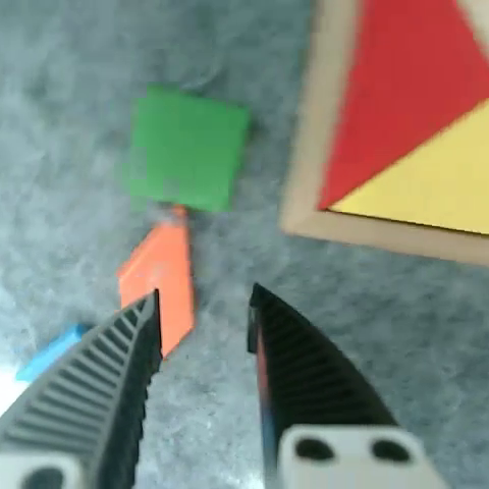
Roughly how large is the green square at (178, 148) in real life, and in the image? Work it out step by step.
Actual size: about 3.4 cm
Edge pixels: (133, 138), (239, 163)
Apparent size = sqrt((239 - 133)^2 + (163 - 138)^2) = 109 px
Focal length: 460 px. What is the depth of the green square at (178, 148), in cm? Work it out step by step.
Distance from the camera = focal length * actual size / apparent size = 460 * 3.4 / 109 = 14.3 cm
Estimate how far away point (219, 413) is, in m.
0.194
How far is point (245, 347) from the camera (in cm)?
17.8
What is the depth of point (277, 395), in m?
0.087
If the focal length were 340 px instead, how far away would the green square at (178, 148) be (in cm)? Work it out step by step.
Distance from the camera = focal length * actual size / apparent size = 340 * 3.4 / 109 = 10.6 cm
